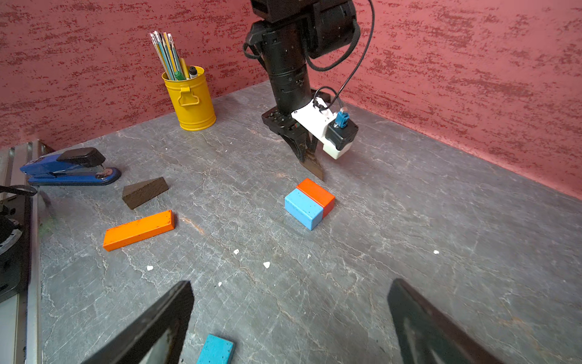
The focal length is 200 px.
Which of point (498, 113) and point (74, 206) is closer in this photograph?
point (74, 206)

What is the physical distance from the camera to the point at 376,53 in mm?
525

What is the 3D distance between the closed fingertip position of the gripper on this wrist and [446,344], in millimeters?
58

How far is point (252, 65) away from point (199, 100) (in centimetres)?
37.8

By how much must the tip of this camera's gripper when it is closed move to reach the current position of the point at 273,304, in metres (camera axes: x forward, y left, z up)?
(0.152, 0.018, -0.092)

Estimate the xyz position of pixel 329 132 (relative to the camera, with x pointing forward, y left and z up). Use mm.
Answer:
(271, -56, 56)

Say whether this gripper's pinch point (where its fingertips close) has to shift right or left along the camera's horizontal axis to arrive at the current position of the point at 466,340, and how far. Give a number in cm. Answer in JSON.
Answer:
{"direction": "right", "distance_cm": 5.6}

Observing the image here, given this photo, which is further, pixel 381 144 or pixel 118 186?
pixel 381 144

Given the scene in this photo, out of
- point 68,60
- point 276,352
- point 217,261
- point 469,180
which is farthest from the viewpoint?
point 68,60

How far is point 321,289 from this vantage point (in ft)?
0.849

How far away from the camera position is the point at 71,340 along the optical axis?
22.3 centimetres

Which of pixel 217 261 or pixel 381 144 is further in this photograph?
pixel 381 144

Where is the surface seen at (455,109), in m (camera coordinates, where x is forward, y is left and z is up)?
(0.453, -0.374, 0.141)

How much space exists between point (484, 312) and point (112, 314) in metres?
0.439

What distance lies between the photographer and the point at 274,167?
417mm

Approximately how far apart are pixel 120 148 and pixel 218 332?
44.3 centimetres

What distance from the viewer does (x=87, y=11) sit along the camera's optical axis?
1.450ft

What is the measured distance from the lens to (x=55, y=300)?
251 mm

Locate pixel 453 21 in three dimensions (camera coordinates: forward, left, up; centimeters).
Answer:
(39.3, -32.2, 28.2)

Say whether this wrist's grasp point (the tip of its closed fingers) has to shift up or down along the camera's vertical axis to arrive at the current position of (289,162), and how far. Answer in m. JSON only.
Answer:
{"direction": "up", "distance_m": 0.081}

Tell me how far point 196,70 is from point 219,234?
0.343 m

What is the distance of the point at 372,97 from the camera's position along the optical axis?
58.6 cm

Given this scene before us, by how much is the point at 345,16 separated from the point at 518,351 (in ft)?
1.337

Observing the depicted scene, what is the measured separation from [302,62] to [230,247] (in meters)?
0.263

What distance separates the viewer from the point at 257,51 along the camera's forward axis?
28.1 cm

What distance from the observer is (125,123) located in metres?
0.590

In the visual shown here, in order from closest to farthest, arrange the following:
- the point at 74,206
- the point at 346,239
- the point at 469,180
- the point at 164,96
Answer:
the point at 346,239 < the point at 74,206 < the point at 469,180 < the point at 164,96
